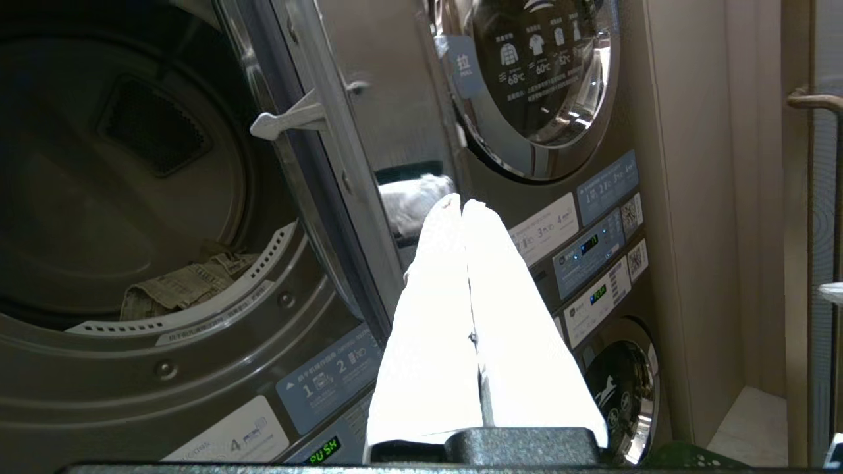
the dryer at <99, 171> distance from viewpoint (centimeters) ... 48.2
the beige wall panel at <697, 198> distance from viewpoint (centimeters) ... 126.8
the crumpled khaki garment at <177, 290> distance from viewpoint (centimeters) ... 53.5
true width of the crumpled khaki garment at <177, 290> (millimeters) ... 51
